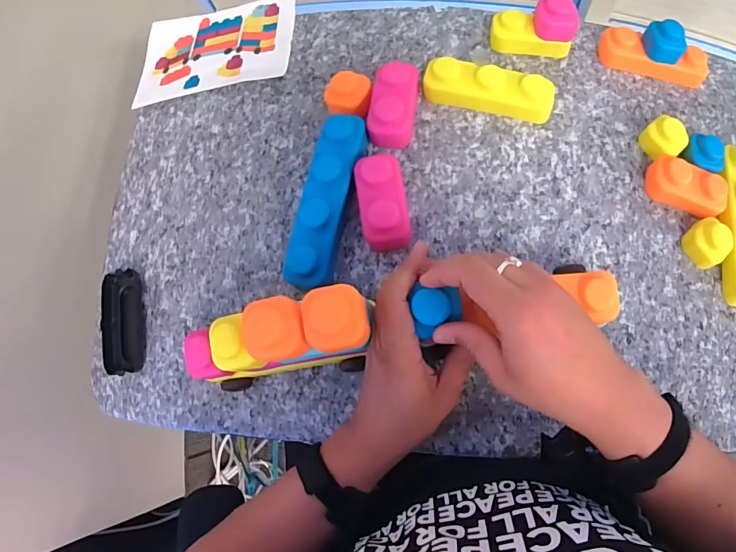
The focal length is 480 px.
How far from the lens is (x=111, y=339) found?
1.577 feet

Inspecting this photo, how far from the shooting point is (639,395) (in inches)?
10.88

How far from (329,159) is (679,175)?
0.342 metres

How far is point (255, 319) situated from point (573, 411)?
228 mm

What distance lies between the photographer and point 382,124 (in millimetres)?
464

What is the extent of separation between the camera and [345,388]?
449 millimetres

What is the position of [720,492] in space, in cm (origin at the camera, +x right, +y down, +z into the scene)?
(25.5, 15.4, 25.6)

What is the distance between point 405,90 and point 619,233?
0.843 ft

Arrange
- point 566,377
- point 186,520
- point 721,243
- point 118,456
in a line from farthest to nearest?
point 118,456, point 186,520, point 721,243, point 566,377

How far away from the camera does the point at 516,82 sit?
443mm

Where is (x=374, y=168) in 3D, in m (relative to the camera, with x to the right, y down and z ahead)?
(0.004, -0.101, 0.447)

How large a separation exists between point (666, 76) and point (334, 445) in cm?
53.9

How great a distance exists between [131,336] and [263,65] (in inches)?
13.58

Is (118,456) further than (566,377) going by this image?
Yes

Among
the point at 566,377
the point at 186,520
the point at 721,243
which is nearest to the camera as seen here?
the point at 566,377

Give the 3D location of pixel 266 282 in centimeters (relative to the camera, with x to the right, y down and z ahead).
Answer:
(-10.4, 0.6, 48.4)

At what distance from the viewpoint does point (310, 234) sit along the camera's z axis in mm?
441

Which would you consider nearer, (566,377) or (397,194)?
(566,377)

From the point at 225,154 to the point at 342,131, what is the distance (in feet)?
0.509

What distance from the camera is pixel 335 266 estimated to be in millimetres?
474

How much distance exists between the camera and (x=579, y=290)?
366 millimetres

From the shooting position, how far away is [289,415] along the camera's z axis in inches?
17.82
